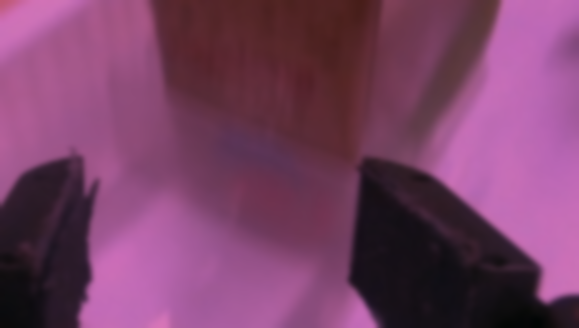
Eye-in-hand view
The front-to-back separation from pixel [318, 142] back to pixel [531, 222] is 8.6 cm.
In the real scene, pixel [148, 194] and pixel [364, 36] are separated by 15.0 cm, point to point.
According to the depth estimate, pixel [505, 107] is 36.2 cm from the camera.
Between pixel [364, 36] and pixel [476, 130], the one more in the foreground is pixel [364, 36].
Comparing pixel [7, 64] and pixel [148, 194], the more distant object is pixel [148, 194].
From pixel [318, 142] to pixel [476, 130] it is 15.2 cm.
